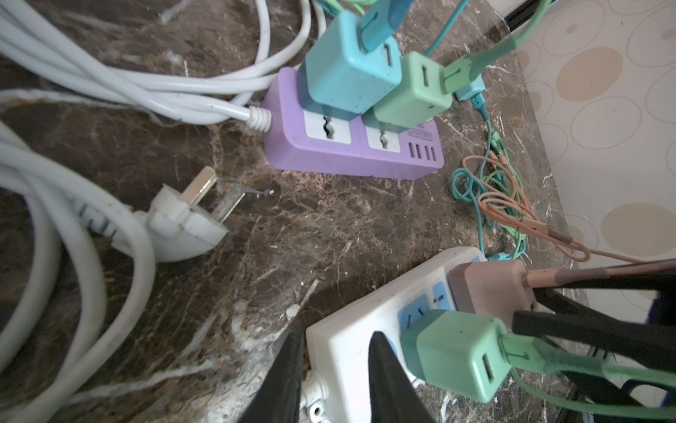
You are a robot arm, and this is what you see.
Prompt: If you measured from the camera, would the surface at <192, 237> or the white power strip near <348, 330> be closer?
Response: surface at <192, 237>

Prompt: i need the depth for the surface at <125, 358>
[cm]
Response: 10.0

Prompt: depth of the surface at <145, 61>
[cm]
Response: 12.6

